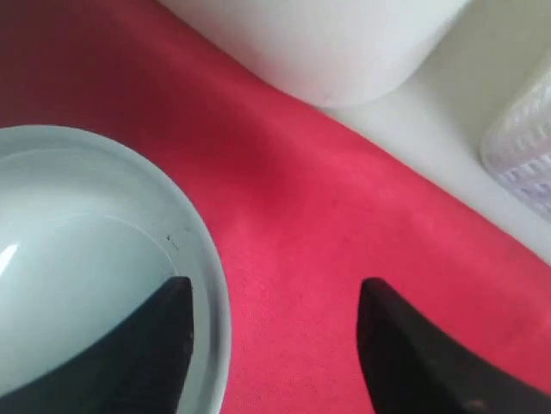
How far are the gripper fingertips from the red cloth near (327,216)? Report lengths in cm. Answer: 5.9 cm
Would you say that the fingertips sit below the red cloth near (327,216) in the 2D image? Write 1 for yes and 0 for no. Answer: 1
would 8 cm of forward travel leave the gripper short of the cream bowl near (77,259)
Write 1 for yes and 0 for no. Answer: 0
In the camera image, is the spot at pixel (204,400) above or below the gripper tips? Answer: below
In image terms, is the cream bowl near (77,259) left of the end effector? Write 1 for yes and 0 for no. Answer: 1
